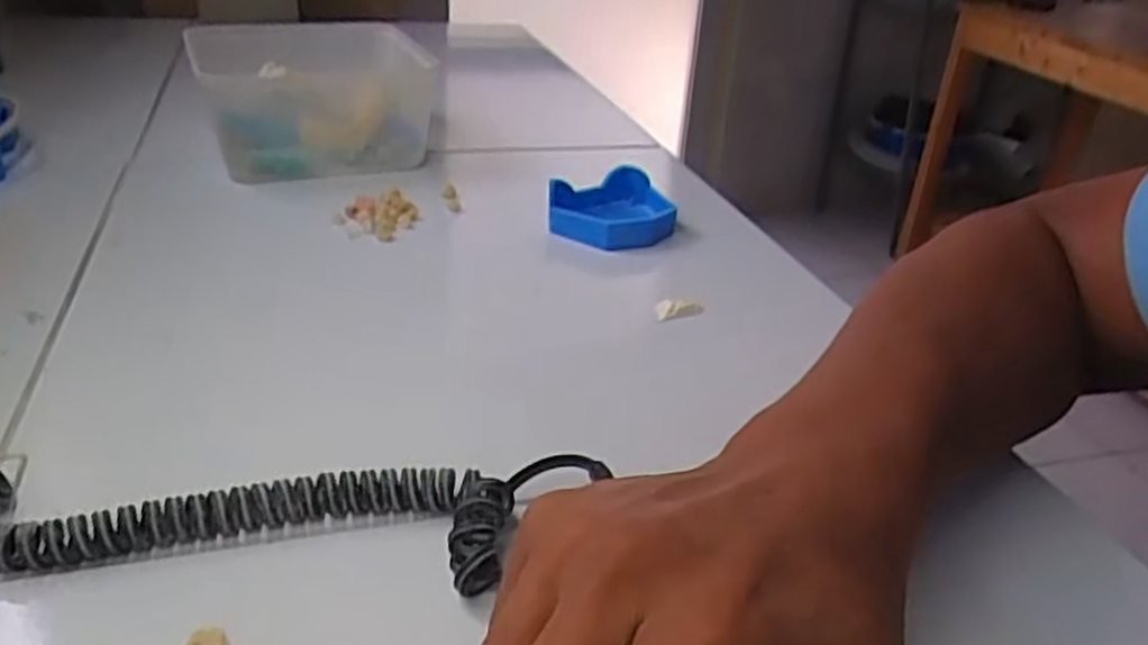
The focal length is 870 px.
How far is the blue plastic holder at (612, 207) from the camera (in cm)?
55.9
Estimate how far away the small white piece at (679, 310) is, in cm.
46.7
